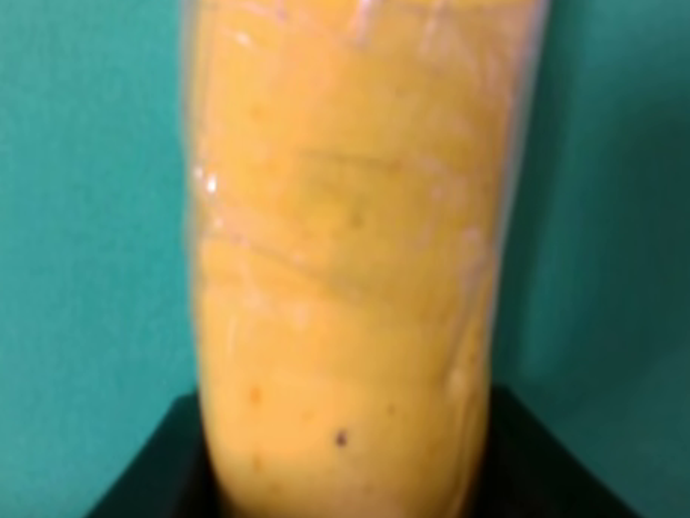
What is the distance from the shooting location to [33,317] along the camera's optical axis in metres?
0.136

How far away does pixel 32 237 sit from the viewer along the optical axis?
0.433 feet

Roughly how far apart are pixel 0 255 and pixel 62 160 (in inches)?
0.70

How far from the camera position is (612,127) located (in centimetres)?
12.6

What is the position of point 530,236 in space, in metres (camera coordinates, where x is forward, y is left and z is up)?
(0.130, -0.026, 0.003)

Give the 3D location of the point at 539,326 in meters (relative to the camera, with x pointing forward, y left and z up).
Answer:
(0.136, -0.028, -0.010)

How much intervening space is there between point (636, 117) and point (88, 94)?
7.4 centimetres

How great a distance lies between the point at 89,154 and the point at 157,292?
0.87 inches

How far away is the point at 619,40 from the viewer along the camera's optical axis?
121 millimetres

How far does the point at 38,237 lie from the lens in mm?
132

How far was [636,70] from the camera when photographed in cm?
12.3

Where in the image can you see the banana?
(343,216)

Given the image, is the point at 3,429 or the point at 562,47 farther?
the point at 3,429

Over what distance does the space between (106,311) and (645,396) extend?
0.081 meters

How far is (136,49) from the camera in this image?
12.1 cm

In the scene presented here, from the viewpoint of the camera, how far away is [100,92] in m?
0.124

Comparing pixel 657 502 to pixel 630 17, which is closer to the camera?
pixel 630 17
